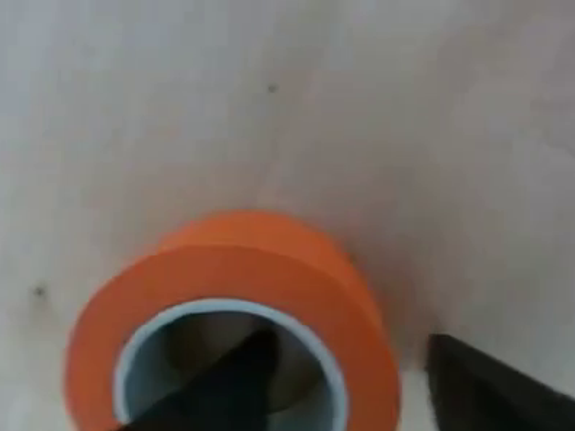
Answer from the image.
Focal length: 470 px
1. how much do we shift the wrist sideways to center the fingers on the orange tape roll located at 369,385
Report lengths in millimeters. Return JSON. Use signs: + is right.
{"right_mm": 1}
